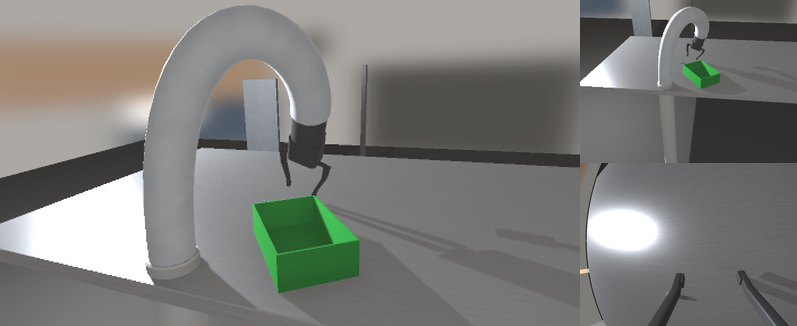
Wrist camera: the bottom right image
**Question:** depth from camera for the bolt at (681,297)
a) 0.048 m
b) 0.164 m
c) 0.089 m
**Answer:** b)

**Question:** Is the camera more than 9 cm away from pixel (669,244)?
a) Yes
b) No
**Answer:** a)

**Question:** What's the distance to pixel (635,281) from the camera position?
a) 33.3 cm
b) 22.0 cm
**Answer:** b)

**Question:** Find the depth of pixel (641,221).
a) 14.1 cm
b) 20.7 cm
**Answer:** b)

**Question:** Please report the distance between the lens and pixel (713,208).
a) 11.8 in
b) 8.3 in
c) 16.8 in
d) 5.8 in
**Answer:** d)

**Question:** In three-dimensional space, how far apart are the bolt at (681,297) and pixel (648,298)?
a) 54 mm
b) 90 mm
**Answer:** b)

